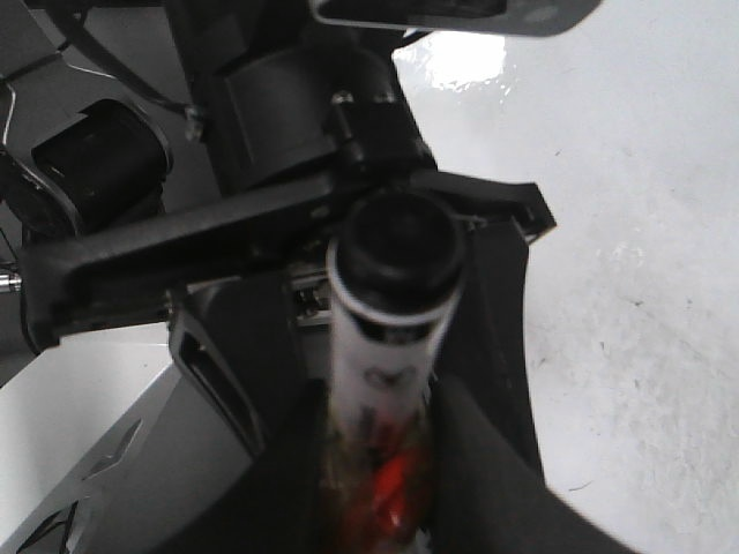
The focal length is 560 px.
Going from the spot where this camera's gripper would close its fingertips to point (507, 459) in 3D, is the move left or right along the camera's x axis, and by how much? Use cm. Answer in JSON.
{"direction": "right", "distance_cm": 1.9}

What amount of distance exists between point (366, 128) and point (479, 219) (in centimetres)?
4.8

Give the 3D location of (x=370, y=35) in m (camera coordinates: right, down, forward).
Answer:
(-0.001, -0.063, 0.155)

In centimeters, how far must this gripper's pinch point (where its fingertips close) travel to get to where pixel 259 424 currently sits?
3.1

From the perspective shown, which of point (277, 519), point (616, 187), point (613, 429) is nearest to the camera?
point (277, 519)

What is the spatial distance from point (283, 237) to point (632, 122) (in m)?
0.27

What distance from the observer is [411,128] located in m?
0.14

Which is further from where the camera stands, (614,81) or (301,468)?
(614,81)

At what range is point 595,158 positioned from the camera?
1.095ft

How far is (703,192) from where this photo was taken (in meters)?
0.28

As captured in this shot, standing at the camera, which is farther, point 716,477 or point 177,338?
point 716,477

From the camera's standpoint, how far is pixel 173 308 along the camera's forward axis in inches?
5.51

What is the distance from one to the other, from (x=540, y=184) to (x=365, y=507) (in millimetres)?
295

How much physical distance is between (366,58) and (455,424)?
10.1 centimetres

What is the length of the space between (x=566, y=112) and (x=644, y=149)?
66 mm

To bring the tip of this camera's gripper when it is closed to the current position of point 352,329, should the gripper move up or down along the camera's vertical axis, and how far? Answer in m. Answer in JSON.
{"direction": "up", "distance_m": 0.022}

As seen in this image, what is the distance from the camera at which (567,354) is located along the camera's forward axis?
0.981 ft

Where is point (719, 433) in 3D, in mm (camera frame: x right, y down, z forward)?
(144, 70, 238)

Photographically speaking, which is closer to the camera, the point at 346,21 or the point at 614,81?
the point at 346,21

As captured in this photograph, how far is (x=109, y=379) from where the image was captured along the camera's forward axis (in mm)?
414

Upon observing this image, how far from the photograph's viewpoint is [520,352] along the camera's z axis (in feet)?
0.52

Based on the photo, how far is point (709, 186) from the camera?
280 mm

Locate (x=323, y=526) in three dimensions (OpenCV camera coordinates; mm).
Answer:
(-8, 40, 87)

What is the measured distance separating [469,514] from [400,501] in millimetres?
29

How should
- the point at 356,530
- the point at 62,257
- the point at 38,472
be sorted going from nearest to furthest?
the point at 356,530, the point at 62,257, the point at 38,472

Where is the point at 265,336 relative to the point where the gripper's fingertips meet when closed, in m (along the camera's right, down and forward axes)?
(-0.026, -0.015, 0.015)

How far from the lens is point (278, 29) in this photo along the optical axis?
0.15 metres
